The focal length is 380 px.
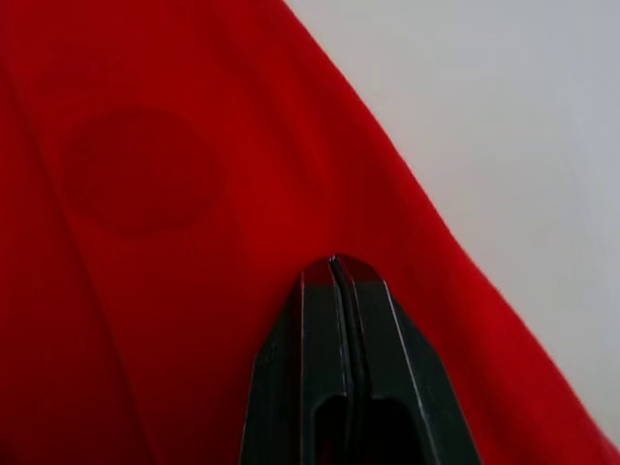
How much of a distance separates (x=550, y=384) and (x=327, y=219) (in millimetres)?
63

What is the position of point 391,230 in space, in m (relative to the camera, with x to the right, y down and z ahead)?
(0.021, -0.001, 0.097)

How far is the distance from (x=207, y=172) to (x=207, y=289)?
2.9 centimetres

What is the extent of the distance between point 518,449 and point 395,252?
0.049 meters

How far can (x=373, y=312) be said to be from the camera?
0.220 ft

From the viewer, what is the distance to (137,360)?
0.264ft

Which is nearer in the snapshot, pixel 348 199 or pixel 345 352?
pixel 345 352

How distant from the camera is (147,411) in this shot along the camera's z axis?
0.252ft

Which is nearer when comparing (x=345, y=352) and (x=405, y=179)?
(x=345, y=352)

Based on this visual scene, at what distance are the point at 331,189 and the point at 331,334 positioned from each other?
4.6cm

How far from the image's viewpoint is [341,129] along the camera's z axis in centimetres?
10.2

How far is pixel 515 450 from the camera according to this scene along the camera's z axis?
0.080 meters

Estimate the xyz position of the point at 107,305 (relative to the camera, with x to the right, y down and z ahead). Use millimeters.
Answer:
(-45, 16, 83)

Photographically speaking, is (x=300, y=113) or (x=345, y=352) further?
(x=300, y=113)

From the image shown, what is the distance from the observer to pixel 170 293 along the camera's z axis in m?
0.087

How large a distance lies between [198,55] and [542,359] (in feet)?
0.382

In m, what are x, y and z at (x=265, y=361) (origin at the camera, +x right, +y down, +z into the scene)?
(-0.007, 0.021, 0.063)

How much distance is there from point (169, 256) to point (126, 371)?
26 millimetres

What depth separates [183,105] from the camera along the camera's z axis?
100 mm

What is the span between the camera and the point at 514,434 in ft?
0.263

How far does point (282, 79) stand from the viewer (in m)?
0.104
